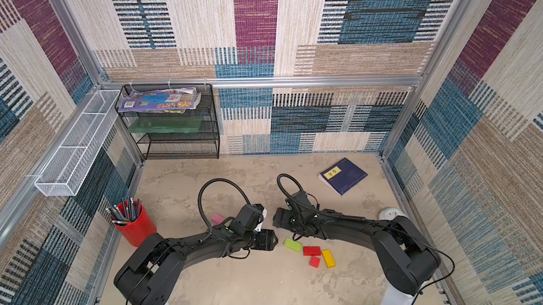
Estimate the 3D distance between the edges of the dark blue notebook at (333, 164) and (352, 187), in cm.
13.2
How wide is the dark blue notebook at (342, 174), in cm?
17.3
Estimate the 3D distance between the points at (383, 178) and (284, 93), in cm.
58.5
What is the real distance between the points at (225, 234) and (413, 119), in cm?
91.0
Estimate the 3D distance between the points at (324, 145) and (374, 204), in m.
0.36
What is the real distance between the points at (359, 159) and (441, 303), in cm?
65.1
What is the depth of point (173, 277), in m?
0.47
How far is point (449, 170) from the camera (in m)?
0.87
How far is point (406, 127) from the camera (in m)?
1.11
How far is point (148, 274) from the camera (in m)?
0.49
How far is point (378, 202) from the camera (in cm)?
106.8
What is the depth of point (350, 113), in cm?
110.8
